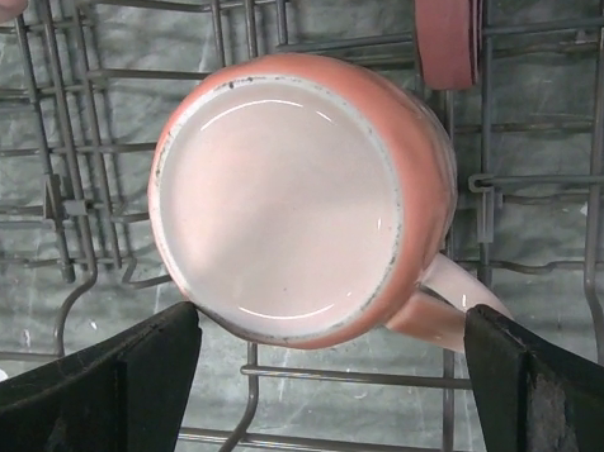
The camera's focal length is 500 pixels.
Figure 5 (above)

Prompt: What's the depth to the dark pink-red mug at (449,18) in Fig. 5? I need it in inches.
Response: 5.2

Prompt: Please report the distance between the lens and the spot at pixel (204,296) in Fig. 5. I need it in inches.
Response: 5.6

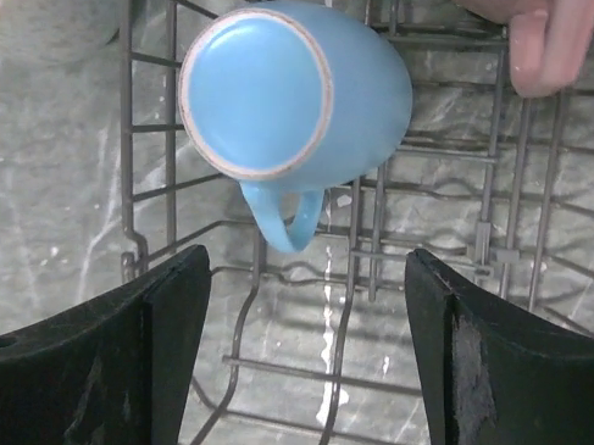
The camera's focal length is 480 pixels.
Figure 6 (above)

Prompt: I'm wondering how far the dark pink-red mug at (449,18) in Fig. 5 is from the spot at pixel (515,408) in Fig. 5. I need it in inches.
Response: 3.9

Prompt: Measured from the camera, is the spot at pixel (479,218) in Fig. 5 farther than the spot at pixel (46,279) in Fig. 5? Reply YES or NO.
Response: NO

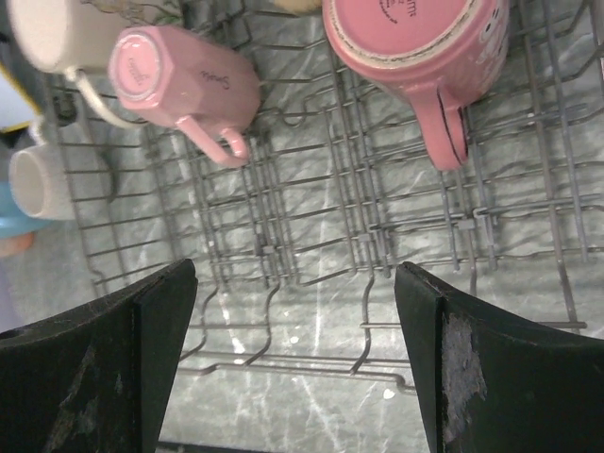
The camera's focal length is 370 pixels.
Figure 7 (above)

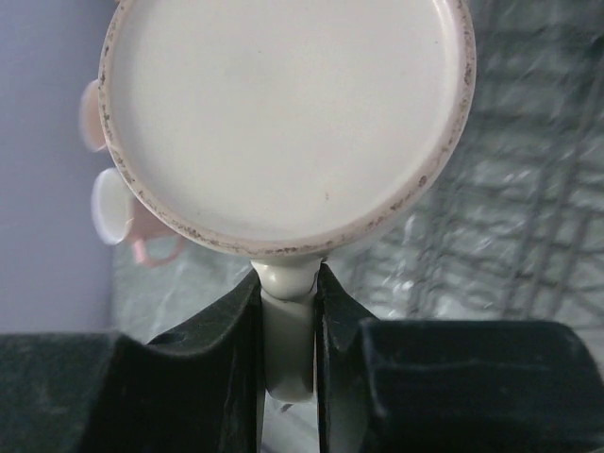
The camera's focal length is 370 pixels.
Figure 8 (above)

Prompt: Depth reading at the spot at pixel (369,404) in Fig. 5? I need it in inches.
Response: 9.8

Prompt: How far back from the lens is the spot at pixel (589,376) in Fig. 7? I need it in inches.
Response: 1.9

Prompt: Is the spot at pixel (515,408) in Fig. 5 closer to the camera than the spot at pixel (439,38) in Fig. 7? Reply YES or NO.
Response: YES

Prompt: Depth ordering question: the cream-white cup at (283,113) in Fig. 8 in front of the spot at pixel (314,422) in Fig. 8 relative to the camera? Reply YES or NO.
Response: YES

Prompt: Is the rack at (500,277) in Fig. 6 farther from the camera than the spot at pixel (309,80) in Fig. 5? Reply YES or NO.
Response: YES

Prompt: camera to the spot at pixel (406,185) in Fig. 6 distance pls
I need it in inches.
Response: 10.4

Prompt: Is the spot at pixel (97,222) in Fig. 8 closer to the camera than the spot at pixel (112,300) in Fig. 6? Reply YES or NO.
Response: NO

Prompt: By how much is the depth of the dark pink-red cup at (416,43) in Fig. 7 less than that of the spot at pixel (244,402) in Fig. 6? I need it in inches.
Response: 6.0

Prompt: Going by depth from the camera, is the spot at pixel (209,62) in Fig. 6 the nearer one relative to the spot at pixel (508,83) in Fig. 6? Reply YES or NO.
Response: YES

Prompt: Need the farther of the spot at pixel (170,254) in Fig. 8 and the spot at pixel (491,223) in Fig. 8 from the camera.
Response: spot at pixel (170,254) in Fig. 8

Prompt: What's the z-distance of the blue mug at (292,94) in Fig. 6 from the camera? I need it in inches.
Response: 6.1

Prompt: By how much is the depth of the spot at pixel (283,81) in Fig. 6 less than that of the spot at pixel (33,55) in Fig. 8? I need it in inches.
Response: 14.2

